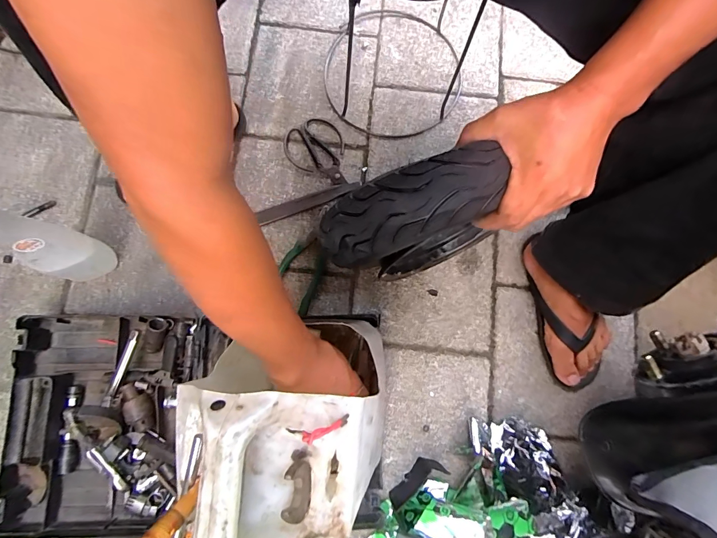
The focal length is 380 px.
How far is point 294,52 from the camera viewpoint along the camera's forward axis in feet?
2.519

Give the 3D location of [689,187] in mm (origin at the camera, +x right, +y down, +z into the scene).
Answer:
(345, -84, 412)

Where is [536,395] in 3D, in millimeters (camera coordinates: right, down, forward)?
(299, 213, 647)

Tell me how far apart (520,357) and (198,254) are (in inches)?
22.73

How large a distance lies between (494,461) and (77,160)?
2.963ft

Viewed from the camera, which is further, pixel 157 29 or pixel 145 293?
pixel 145 293

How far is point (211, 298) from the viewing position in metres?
0.294

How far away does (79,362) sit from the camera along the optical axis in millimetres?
614

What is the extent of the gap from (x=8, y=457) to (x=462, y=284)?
765 millimetres

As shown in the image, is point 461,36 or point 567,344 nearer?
point 567,344

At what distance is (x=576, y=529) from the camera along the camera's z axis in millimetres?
555

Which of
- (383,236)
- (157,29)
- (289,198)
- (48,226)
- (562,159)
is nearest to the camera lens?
(157,29)

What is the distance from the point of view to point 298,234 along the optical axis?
0.696 metres

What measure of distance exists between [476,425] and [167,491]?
49.5cm

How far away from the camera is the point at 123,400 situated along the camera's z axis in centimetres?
57.4

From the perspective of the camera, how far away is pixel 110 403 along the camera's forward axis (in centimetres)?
56.0

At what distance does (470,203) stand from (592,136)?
0.114 m

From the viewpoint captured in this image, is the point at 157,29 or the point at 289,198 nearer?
the point at 157,29

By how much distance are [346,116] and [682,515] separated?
717 mm

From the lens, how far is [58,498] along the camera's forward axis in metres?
0.563

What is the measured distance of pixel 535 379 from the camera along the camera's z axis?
653mm

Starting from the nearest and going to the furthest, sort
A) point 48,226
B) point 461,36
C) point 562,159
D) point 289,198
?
point 562,159 → point 48,226 → point 289,198 → point 461,36

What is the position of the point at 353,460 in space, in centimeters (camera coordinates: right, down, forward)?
(-0.5, 17.2, 33.8)
